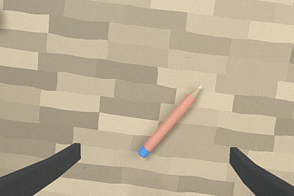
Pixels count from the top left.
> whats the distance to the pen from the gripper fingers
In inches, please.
3.2 in
